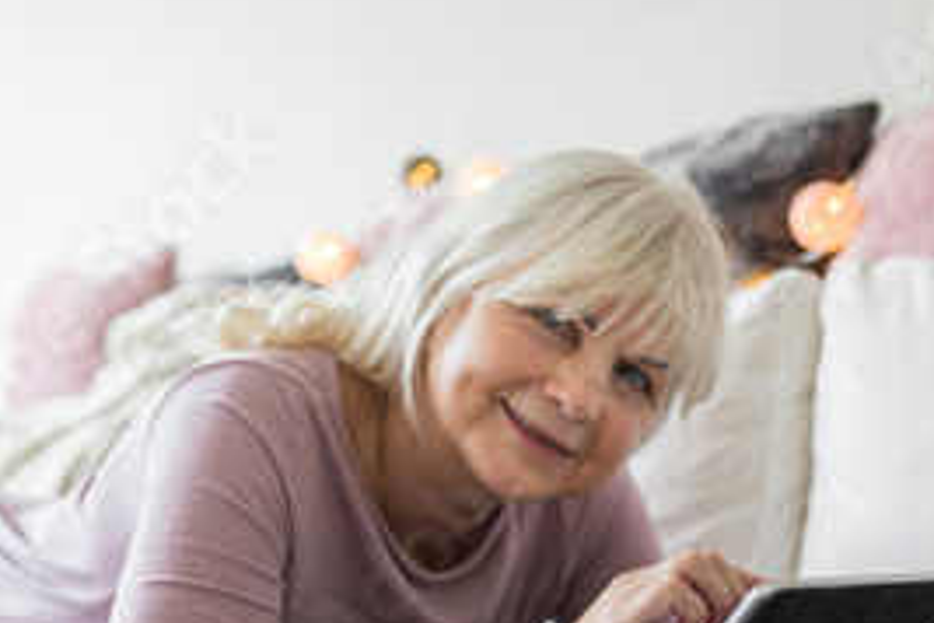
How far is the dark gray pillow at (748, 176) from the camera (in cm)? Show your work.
Endpoints: (663, 169), (877, 103)
True size ≈ 27.0 cm
Size in pixels = sqrt((877 - 663)^2 + (169 - 103)^2) = 224 px
Focal length ≈ 1460 px
Distance from the camera = focal length * true size / size in pixels = 1460 * 27.0 / 224 = 176.0 cm
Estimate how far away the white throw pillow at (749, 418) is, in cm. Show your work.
Endpoints: (788, 269), (762, 577)
True size ≈ 30.7 cm
Size in pixels = sqrt((788 - 762)^2 + (577 - 269)^2) = 309 px
Distance from the camera = focal length * true size / size in pixels = 1460 * 30.7 / 309 = 145.1 cm
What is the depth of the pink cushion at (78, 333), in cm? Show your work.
Endpoints: (162, 249), (26, 405)
True size ≈ 35.4 cm
Size in pixels = sqrt((162 - 26)^2 + (405 - 249)^2) = 207 px
Distance from the camera = focal length * true size / size in pixels = 1460 * 35.4 / 207 = 249.7 cm
